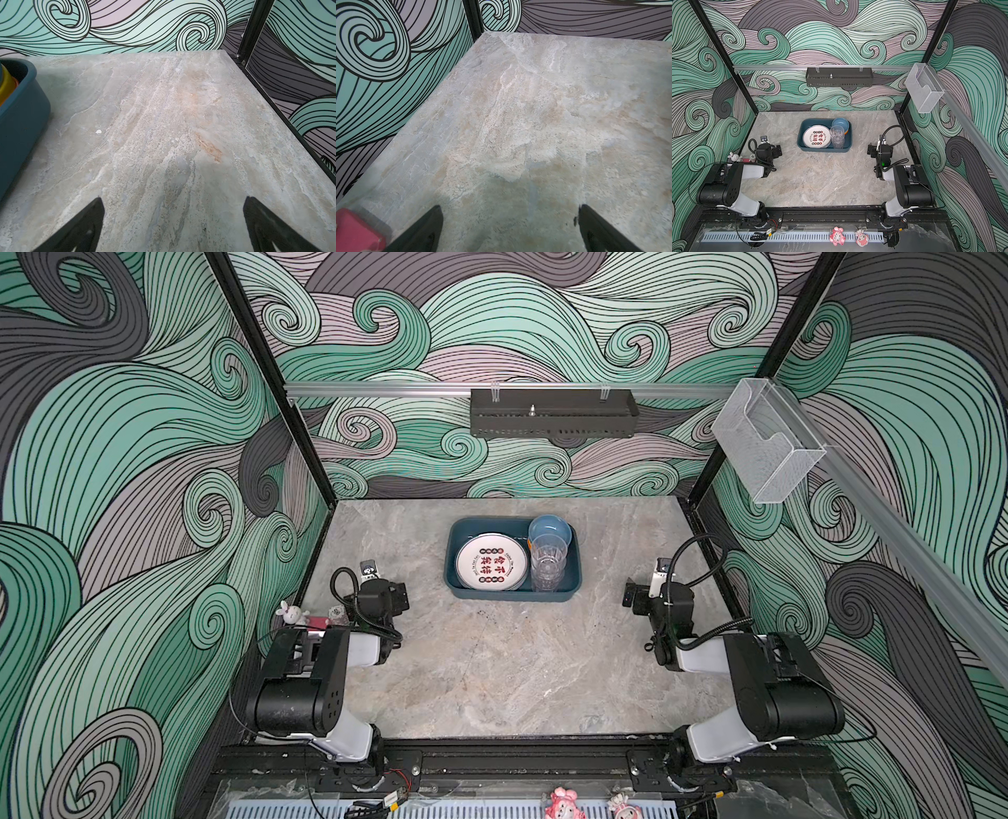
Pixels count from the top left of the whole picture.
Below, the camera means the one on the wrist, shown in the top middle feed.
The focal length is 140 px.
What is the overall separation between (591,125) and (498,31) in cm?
34.3

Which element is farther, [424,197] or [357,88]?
[357,88]

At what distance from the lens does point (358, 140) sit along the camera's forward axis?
23.1cm

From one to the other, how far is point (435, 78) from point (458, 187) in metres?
0.271

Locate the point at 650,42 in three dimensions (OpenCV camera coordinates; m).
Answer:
(0.305, -0.162, 0.284)

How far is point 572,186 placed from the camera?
0.149 m

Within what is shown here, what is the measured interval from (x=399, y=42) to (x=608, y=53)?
0.397 m

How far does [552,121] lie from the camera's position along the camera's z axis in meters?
0.202

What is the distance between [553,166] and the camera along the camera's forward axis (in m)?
0.164

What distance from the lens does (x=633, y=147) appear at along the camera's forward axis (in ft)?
0.538

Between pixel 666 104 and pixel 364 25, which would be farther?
pixel 364 25

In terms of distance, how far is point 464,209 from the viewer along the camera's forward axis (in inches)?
5.94

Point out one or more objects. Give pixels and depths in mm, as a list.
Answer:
- red block (350,231): 142 mm

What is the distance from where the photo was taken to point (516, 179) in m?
0.162

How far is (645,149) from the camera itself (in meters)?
0.161

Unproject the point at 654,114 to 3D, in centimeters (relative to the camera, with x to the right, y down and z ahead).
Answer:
(20.9, -1.4, 18.6)

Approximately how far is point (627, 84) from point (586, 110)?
0.312 ft

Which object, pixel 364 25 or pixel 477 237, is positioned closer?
pixel 477 237
